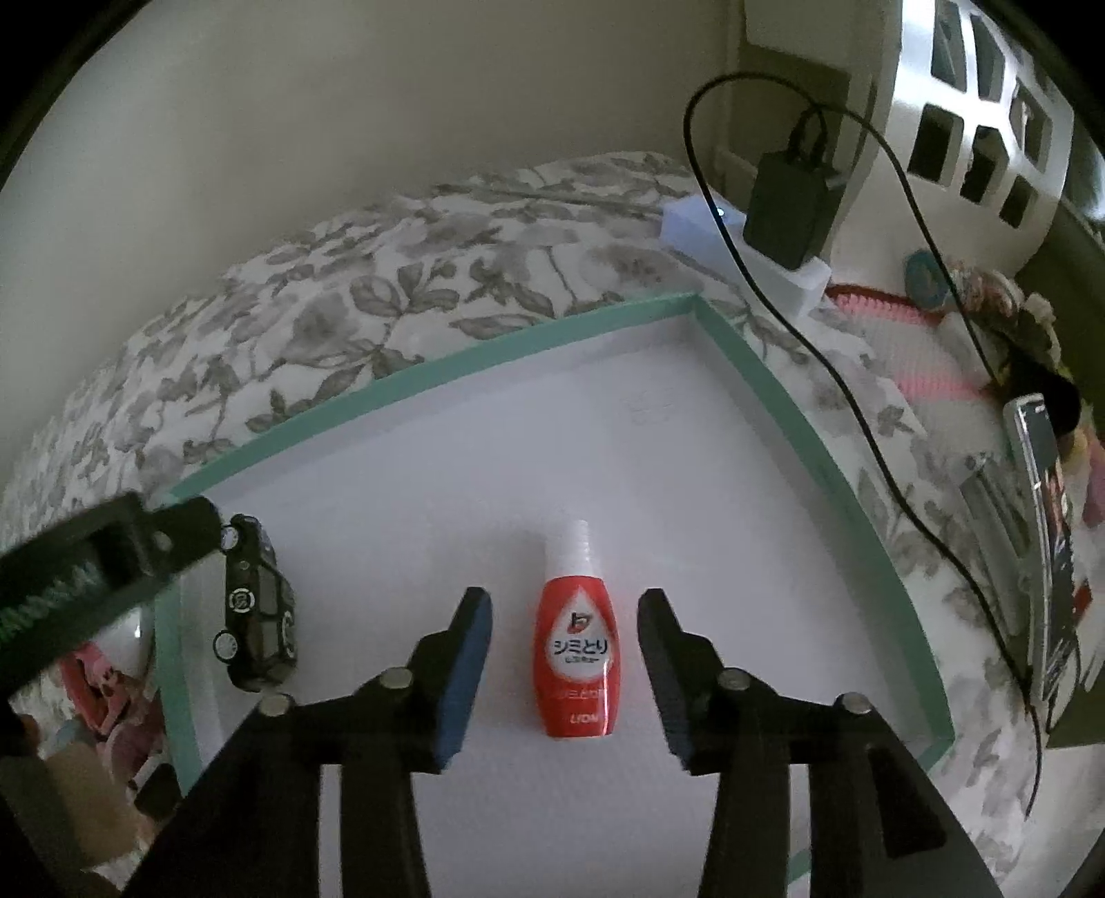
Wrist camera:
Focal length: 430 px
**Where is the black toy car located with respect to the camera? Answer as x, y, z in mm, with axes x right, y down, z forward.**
[-110, 58, 117]

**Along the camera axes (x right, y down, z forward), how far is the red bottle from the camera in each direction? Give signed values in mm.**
[6, 50, 122]

